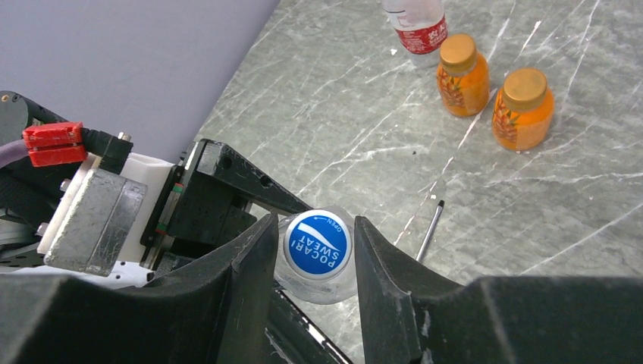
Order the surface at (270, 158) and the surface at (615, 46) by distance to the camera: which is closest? the surface at (615, 46)
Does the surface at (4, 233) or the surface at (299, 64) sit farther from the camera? the surface at (299, 64)
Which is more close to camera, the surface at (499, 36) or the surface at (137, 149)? the surface at (499, 36)
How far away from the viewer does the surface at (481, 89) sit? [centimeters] about 41.5cm
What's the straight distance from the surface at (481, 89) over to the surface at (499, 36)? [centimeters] about 12.5cm
